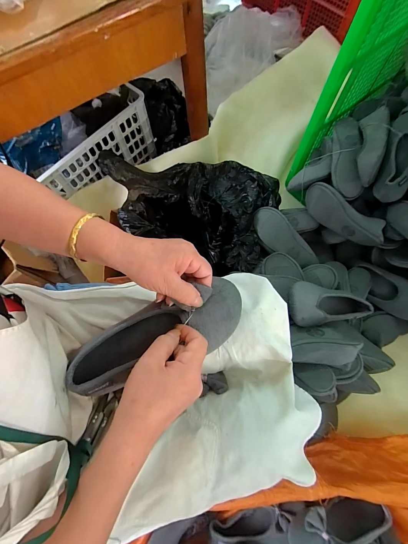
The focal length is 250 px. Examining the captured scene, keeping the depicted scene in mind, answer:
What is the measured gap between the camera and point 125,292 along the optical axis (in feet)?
1.252

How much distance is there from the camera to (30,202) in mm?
269

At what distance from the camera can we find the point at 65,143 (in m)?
0.755

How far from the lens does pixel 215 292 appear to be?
1.091 feet

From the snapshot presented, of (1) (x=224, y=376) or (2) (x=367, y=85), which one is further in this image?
(2) (x=367, y=85)

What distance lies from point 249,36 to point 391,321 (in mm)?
1190

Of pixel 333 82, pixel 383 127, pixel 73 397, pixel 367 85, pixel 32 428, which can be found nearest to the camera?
pixel 32 428

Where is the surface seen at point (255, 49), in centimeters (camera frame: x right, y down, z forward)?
(21.6, -93.0, 105.4)

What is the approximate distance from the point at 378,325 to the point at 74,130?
41.86 inches

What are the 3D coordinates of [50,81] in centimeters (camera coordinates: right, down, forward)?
(-27.0, -33.4, 44.2)

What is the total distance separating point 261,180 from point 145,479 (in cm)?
72.4

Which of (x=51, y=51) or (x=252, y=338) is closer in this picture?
(x=252, y=338)

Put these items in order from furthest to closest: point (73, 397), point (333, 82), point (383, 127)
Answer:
point (383, 127)
point (333, 82)
point (73, 397)

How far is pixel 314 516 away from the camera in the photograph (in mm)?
508

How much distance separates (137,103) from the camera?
0.758 m

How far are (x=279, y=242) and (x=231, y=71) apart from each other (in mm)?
831

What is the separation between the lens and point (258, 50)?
1.056m

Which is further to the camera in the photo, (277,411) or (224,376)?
(224,376)

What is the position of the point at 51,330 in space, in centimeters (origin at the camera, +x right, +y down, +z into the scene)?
(-18.7, 7.2, 30.8)

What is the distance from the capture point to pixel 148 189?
2.495ft

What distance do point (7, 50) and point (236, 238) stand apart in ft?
1.887

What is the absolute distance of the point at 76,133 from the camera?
2.493 ft

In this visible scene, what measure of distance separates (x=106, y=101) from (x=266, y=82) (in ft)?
2.190
